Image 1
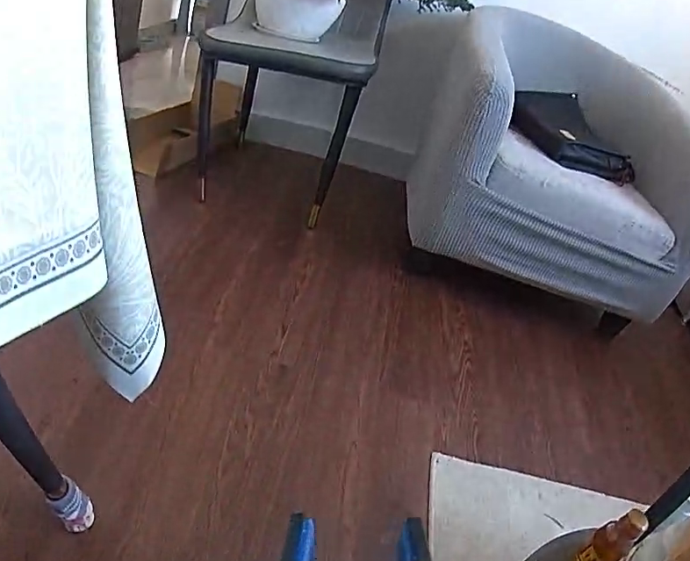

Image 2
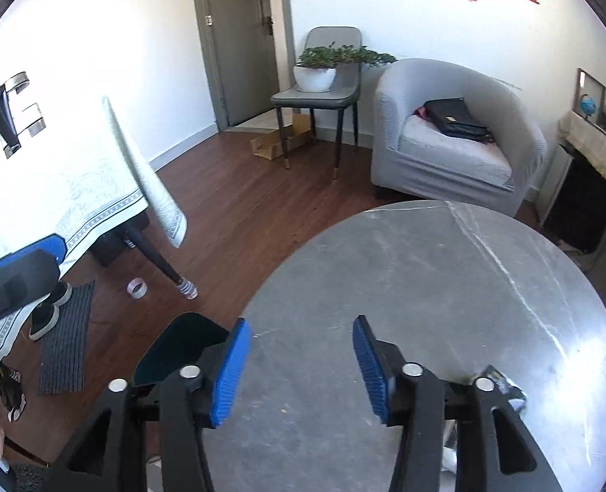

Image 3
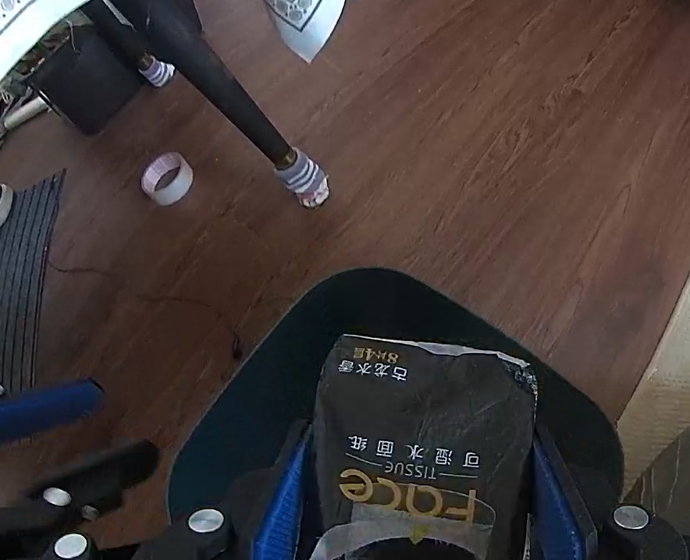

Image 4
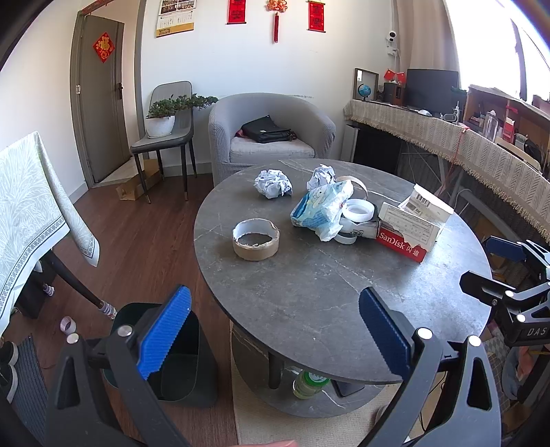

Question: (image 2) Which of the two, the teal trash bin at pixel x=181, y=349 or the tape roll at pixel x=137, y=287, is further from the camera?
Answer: the tape roll

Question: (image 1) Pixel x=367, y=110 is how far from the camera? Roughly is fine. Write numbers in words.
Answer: one hundred sixty-three centimetres

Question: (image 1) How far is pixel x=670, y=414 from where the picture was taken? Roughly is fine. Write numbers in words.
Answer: one hundred fourteen centimetres

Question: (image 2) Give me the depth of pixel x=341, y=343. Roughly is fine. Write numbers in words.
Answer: eighteen centimetres

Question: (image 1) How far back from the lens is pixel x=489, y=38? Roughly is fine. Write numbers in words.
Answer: one hundred six centimetres

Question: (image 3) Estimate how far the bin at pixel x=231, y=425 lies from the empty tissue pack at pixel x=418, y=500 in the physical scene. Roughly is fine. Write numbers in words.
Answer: twenty-three centimetres

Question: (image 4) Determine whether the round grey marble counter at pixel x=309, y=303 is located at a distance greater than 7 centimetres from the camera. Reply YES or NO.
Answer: YES

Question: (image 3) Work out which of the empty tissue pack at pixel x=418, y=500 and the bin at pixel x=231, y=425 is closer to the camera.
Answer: the empty tissue pack

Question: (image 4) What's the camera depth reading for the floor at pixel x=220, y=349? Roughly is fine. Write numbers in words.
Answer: fifty-nine centimetres

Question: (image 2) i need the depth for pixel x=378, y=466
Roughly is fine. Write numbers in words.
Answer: eleven centimetres

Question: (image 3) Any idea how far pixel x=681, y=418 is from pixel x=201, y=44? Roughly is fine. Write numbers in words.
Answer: sixty-six centimetres

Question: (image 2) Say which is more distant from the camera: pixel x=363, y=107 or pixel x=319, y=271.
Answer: pixel x=363, y=107

